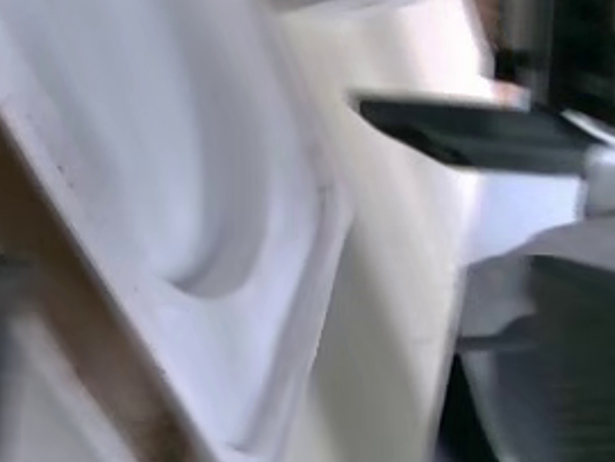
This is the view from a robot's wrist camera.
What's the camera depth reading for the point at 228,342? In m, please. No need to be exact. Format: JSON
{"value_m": 0.16}
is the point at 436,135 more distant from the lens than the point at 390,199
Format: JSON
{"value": false}
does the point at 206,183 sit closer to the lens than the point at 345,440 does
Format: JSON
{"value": true}
